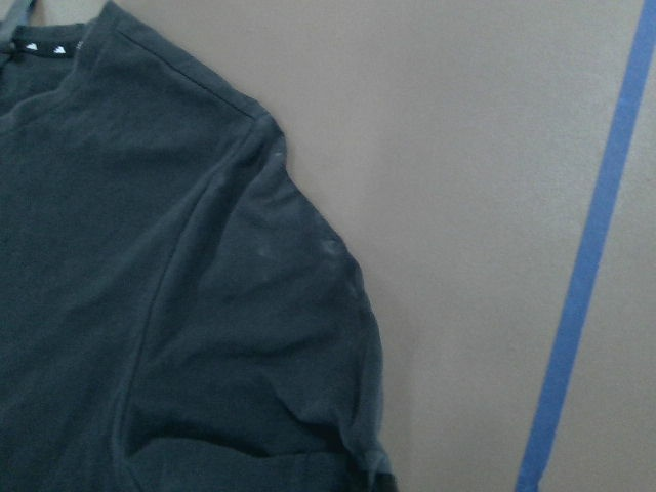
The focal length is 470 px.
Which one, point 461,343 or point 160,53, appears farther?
point 160,53

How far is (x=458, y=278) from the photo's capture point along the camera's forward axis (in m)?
0.23

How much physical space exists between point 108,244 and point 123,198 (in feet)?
0.09

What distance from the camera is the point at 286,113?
27.8 cm

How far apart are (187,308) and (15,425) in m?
0.12

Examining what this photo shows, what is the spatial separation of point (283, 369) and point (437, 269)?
0.09 metres

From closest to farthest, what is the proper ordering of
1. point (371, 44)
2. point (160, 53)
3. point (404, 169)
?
1. point (404, 169)
2. point (371, 44)
3. point (160, 53)

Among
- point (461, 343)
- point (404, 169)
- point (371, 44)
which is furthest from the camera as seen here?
point (371, 44)

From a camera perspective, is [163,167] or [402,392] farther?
[163,167]

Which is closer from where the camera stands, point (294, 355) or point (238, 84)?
point (294, 355)

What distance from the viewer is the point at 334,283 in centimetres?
24.4

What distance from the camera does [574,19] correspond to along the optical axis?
0.825ft

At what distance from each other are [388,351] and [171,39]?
0.796 ft

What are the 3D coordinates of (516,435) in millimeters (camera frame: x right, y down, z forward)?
(83, 85, 210)

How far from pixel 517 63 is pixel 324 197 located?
12.5 cm

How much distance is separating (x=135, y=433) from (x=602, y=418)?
22.3 centimetres

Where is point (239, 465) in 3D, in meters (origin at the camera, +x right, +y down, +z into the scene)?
(-0.043, 0.105, 0.225)

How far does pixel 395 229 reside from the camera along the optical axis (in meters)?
0.25

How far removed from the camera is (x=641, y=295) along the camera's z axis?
21.2cm

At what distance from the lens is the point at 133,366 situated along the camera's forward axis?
251 millimetres

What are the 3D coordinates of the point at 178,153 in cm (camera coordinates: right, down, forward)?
(-8.9, -5.4, 28.1)

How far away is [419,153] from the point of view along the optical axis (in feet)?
0.83

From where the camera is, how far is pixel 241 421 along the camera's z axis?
236 mm
